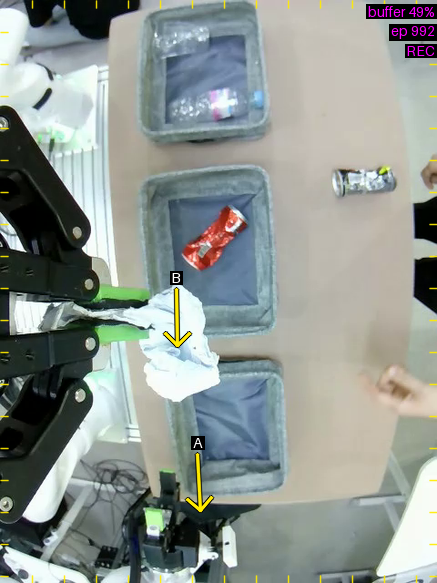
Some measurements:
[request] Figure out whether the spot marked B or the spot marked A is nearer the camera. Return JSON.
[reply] {"answer": "spot marked B"}
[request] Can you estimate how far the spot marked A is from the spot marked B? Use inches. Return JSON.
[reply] {"answer_in": 61.8}
